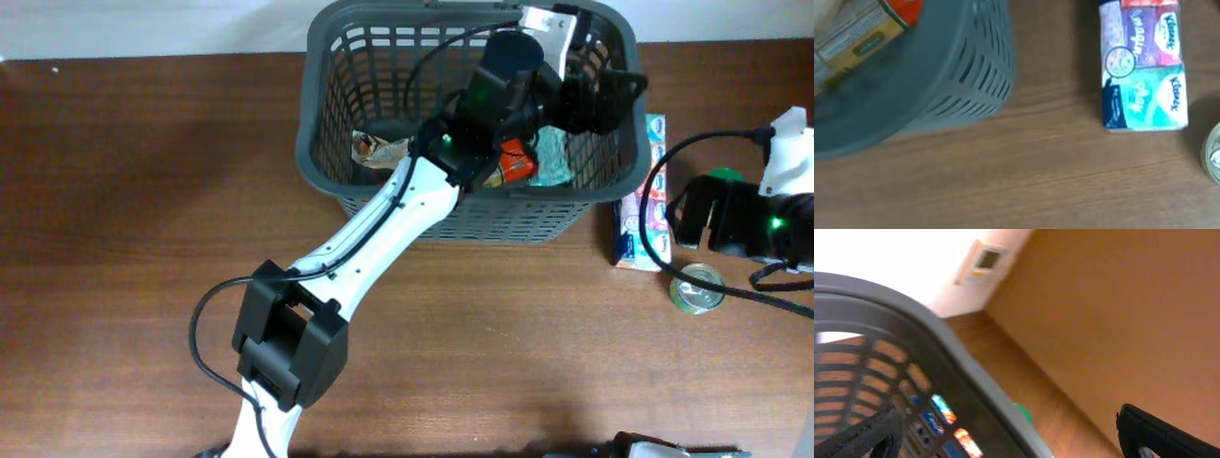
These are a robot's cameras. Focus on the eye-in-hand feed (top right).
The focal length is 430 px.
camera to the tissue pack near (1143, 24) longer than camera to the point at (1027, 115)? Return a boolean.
False
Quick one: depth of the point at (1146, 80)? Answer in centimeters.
Approx. 36 centimeters.
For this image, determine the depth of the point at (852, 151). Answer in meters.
Approx. 0.17 meters.
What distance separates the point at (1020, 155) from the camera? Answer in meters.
Approx. 0.44 meters.
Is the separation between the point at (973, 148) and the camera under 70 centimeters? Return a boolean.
True
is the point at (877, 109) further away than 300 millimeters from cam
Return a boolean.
False
